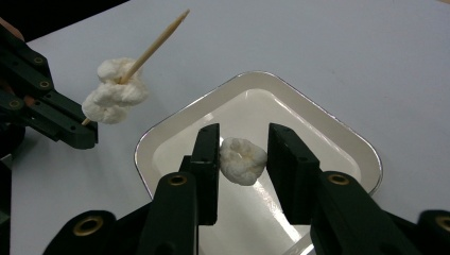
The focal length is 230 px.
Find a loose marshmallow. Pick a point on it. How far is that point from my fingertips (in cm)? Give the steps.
Where the fingertips would meet: at (242, 145), depth ≈ 11.2 cm
Loose marshmallow: at (242, 160), depth ≈ 8.7 cm
Ahead = object depth - fingertip depth = 8.7 - 11.2 = -2.5 cm
Right of the fingertips ≈ -0.2 cm
Down from the fingertips ≈ 0.4 cm
Total distance = √(ahead² + right² + down²) = √((-2.5)² + (-0.2)² + 0.4²) = 2.5 cm
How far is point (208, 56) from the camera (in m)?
0.278
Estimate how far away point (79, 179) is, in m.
0.204
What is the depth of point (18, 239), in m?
0.179
